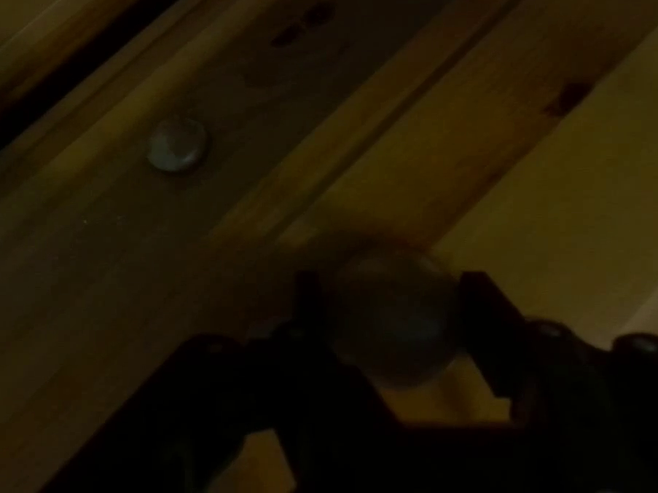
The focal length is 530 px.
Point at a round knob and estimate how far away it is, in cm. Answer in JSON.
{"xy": [396, 325], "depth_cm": 16.9}
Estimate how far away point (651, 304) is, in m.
0.183
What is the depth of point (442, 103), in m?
0.215
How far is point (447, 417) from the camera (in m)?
0.171
